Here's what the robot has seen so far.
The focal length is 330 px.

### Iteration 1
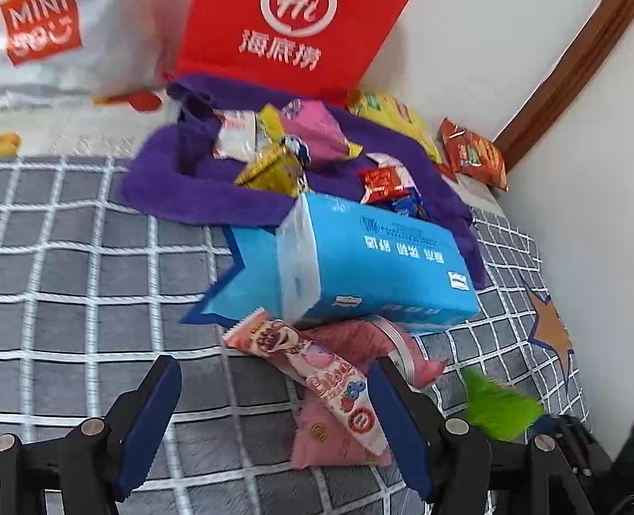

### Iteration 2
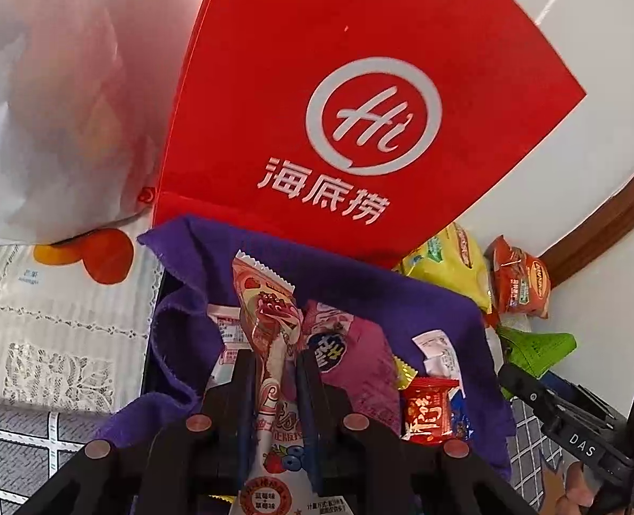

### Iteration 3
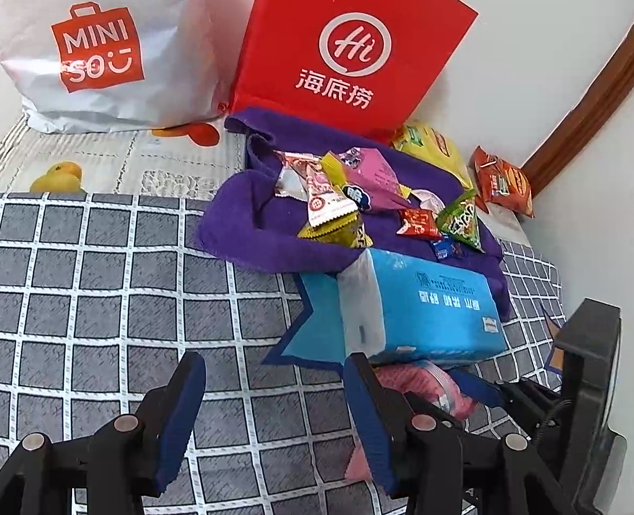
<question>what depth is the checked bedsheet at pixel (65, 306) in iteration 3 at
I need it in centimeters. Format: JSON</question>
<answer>{"estimate_cm": 18.6}</answer>
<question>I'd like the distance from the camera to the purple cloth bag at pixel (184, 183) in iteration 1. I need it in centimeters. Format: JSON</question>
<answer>{"estimate_cm": 21.4}</answer>
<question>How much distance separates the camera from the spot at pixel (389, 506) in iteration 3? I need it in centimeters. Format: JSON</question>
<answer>{"estimate_cm": 19.4}</answer>
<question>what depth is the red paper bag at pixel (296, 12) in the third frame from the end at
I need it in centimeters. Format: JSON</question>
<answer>{"estimate_cm": 29.3}</answer>
